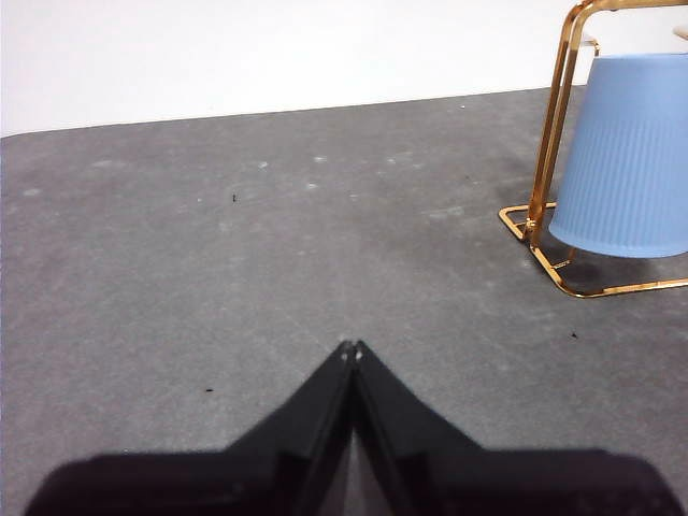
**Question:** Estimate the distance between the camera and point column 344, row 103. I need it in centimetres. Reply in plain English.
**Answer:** The camera is separated from point column 344, row 103 by 71.3cm.

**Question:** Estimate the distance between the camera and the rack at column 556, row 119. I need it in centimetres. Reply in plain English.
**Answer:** The camera is separated from the rack at column 556, row 119 by 33.9cm.

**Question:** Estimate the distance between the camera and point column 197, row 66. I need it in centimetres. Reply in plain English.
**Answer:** The camera is separated from point column 197, row 66 by 65.4cm.

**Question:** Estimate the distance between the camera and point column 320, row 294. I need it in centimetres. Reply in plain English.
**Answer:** The camera is separated from point column 320, row 294 by 34.0cm.

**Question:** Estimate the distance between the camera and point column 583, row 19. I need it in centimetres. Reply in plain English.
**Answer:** The camera is separated from point column 583, row 19 by 29.6cm.

